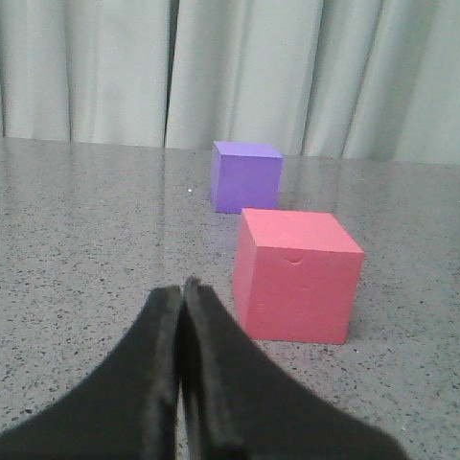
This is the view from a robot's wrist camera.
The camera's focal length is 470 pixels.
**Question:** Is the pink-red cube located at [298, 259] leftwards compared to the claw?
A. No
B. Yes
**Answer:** A

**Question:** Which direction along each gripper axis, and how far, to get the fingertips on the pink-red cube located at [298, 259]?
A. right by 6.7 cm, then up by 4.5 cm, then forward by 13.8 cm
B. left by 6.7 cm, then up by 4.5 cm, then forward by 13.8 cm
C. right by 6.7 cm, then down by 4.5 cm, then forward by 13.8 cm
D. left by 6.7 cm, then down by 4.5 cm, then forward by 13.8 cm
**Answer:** C

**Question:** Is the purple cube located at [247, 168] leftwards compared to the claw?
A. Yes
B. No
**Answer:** B

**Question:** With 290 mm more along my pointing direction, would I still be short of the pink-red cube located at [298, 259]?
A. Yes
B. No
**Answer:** B

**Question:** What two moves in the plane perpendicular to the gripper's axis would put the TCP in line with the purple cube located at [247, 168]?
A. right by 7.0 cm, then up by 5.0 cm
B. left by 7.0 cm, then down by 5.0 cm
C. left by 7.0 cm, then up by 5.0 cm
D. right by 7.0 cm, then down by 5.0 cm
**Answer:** D

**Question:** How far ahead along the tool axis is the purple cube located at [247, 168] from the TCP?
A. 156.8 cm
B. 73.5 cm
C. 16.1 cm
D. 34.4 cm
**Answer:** D

